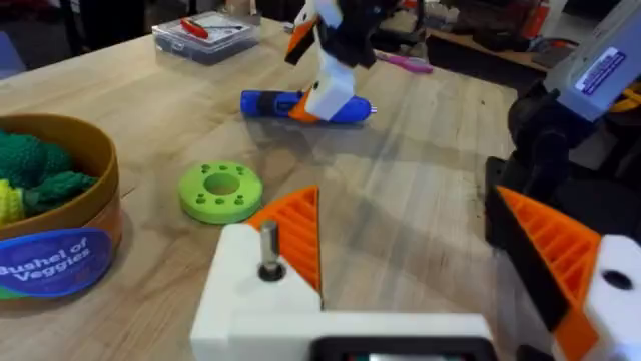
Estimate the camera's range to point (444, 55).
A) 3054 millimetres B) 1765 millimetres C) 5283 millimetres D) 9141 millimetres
B) 1765 millimetres
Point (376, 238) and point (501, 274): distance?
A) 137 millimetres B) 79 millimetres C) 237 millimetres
A) 137 millimetres
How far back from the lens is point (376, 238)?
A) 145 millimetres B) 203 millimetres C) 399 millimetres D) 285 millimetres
C) 399 millimetres
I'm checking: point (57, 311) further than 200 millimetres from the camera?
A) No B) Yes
B) Yes
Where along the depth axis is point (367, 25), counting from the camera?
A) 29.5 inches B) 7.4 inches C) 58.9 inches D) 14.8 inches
D) 14.8 inches
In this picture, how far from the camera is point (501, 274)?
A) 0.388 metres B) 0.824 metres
A) 0.388 metres
